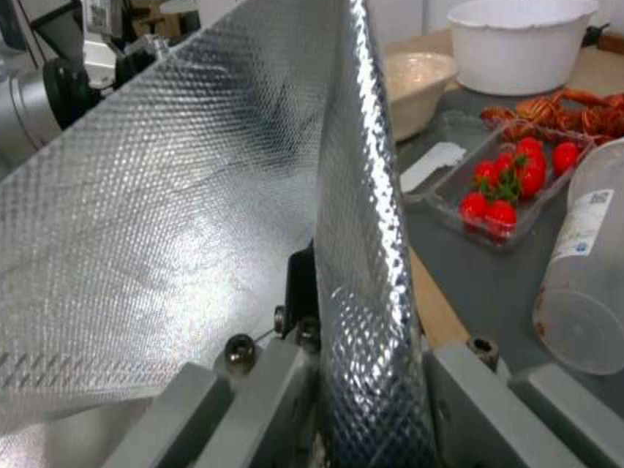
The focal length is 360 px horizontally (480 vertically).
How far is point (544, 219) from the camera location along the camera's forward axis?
362mm

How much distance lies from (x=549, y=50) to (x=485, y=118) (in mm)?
146

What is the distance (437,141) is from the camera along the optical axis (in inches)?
20.17

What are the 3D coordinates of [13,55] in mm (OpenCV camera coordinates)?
(-279, -126, 323)

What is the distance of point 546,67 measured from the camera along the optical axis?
1.817 ft

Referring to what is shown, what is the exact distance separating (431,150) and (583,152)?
0.562 ft

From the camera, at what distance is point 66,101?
1.112 ft

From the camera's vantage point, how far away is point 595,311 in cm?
22.7

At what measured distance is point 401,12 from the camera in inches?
50.46

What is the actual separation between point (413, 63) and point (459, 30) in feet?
0.329

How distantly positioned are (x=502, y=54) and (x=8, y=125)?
2.137 ft

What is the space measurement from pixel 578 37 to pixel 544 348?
45.7 cm

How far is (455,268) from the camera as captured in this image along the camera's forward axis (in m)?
0.344

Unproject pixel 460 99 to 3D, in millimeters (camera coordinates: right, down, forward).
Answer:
(256, -174, 610)

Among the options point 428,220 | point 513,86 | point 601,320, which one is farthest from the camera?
point 513,86

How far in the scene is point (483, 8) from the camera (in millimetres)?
691

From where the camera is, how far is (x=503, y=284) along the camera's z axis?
12.62 inches

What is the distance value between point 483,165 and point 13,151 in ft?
1.633

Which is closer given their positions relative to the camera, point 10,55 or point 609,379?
point 609,379

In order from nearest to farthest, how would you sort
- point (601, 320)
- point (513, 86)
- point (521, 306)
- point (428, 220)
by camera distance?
point (601, 320)
point (521, 306)
point (428, 220)
point (513, 86)

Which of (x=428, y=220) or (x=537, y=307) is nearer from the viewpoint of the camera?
(x=537, y=307)

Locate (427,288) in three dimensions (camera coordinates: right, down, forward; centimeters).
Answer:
(10.7, 3.8, 33.0)
